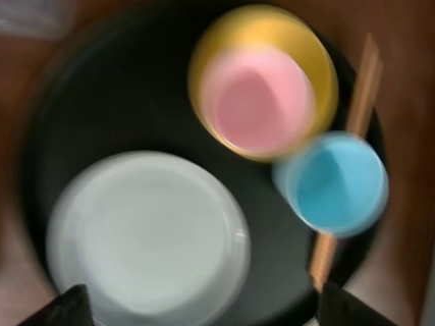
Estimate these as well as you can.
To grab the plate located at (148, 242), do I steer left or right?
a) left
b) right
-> a)
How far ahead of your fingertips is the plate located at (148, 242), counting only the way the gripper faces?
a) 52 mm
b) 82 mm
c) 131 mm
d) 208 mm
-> d)
